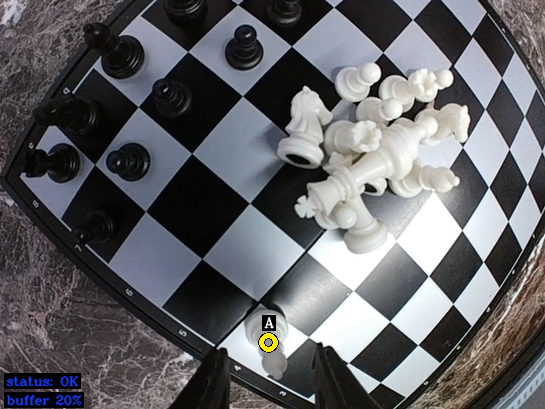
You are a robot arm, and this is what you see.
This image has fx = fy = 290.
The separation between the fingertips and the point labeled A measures 14 millimeters.
